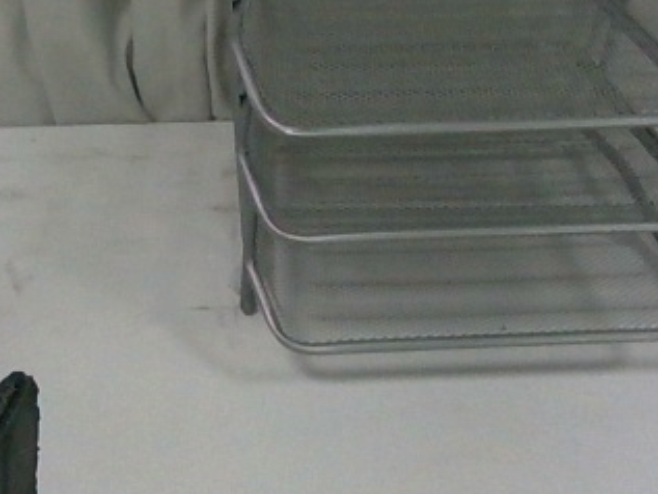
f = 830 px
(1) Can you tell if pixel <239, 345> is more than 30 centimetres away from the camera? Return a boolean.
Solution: true
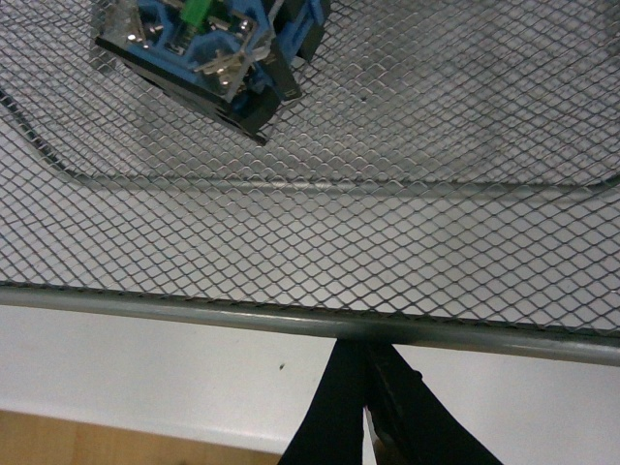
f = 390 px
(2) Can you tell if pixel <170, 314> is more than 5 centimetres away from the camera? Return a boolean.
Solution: true
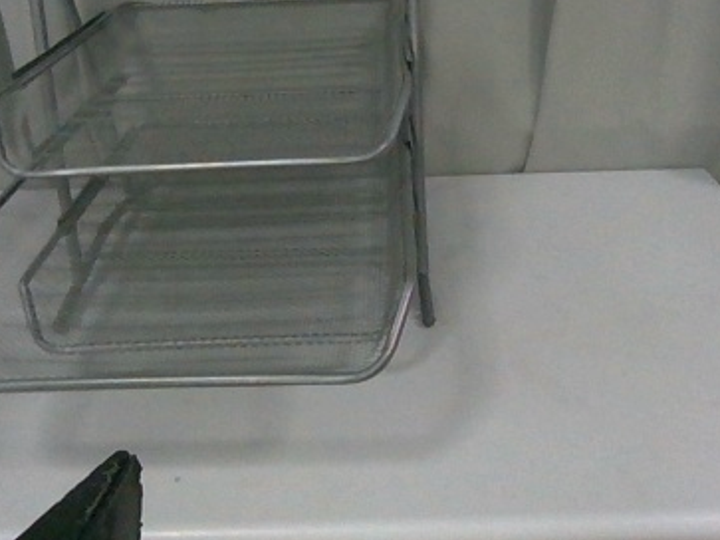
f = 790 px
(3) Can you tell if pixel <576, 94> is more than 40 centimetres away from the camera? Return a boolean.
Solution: true
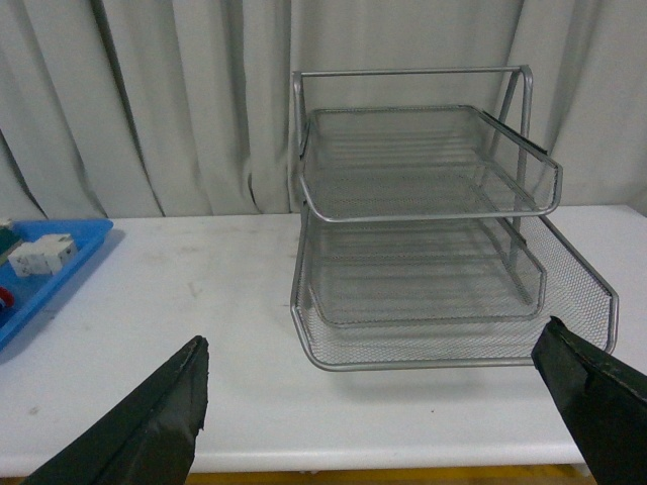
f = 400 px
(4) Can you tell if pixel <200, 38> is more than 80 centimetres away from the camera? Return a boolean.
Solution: false
